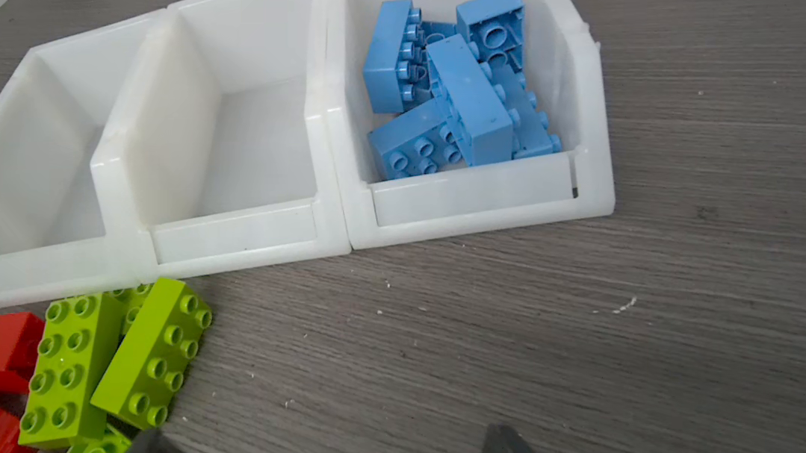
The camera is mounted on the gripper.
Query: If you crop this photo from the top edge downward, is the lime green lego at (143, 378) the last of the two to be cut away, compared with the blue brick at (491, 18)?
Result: yes
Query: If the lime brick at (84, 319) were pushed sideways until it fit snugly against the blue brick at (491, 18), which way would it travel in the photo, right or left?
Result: right
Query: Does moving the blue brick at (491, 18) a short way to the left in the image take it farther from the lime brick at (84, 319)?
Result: no
